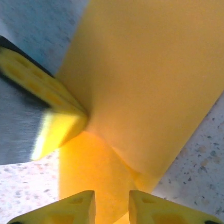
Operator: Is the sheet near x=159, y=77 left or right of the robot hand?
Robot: Right, no doubt.
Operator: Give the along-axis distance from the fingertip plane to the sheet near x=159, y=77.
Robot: 1.8 inches ahead.
